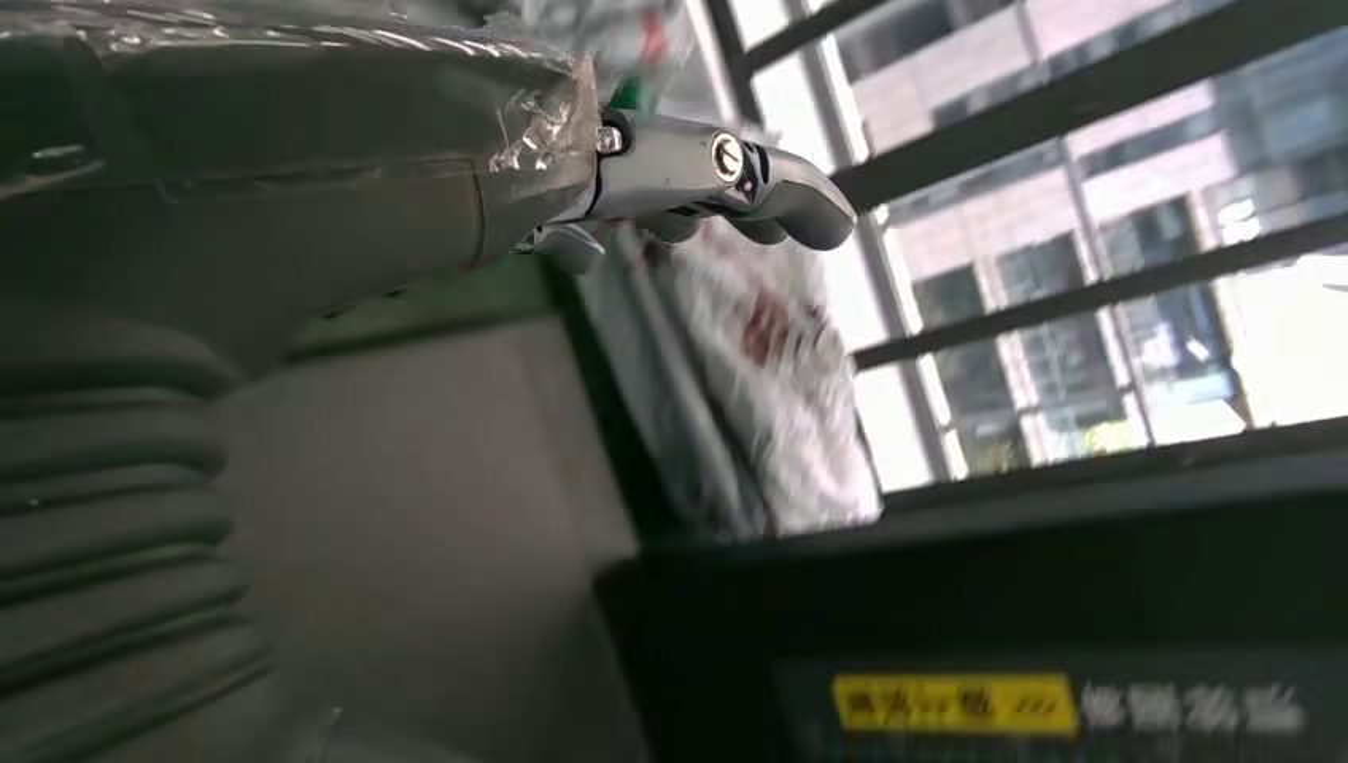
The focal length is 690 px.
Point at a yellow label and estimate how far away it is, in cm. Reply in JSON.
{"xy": [954, 700], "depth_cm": 29.8}
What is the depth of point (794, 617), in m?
0.332
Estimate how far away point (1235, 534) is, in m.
0.237
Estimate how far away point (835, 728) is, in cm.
33.1
